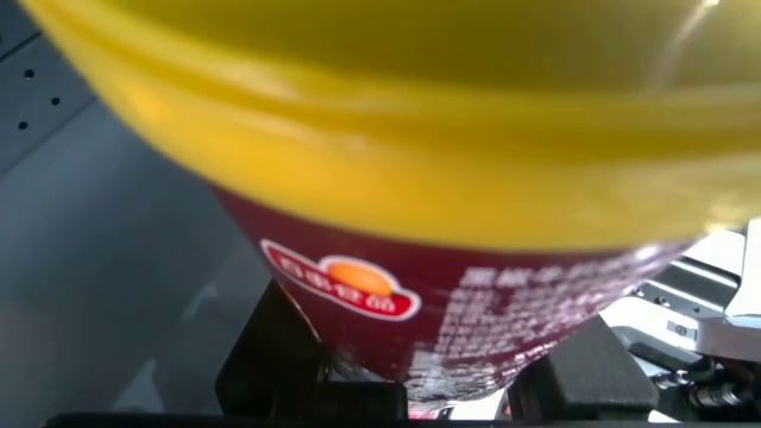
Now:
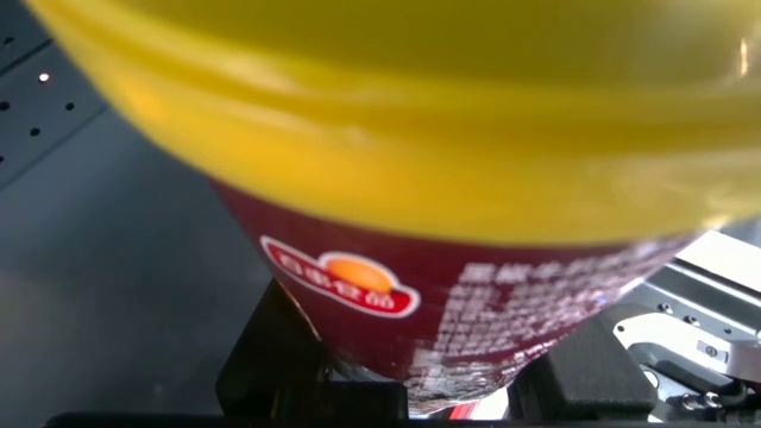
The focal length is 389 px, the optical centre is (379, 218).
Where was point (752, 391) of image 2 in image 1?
[720, 366]
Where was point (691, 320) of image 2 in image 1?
[661, 301]
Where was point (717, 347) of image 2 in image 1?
[686, 326]
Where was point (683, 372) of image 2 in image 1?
[655, 352]
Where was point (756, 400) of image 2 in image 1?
[725, 374]
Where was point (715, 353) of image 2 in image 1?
[684, 332]
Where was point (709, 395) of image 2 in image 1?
[679, 372]
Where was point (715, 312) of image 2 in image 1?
[684, 292]
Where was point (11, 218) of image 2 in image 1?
out of view
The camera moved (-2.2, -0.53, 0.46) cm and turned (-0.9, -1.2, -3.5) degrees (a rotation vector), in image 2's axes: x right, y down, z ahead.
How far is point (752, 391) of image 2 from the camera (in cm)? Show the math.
Match in image 1: (720, 366)
Lens distortion: small
Corrected for the turn = (720, 366) rotated by (0.9, 1.2, 3.5) degrees = (723, 383)
Shift in x = 723 - 752 = -29 px
Pixels from centre = 723 - 379 = 344 px
Depth = (focal length × move right - pixels from centre × move ahead) / shift = (389 × (-2.2) - 344 × 0.46) / (-29) = (-855.8 - 158.24) / (-29) = -1014.04 / (-29) = 35.0 cm
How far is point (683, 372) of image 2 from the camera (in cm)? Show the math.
Match in image 1: (655, 352)
Lens distortion: small
Corrected for the turn = (655, 352) rotated by (0.9, 1.2, 3.5) degrees = (657, 364)
Shift in x = 657 - 683 = -26 px
Pixels from centre = 657 - 379 = 278 px
Depth = (focal length × move right - pixels from centre × move ahead) / shift = (389 × (-2.2) - 278 × 0.46) / (-26) = (-855.8 - 127.88) / (-26) = -983.68 / (-26) = 37.8 cm
